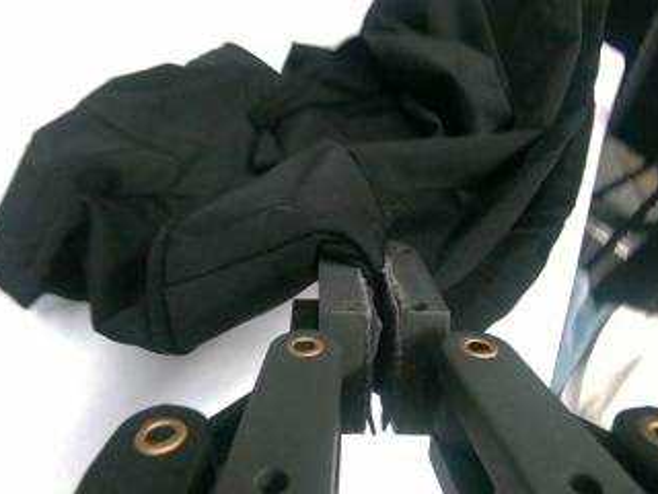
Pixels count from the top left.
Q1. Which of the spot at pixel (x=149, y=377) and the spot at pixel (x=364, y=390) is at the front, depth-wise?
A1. That would be the spot at pixel (x=364, y=390).

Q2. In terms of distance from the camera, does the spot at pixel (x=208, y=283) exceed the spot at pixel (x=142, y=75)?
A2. no

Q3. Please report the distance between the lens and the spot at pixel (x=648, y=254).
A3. 50.6 centimetres or so.

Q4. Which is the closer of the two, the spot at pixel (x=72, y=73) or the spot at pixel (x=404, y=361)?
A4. Looks like the spot at pixel (x=404, y=361).

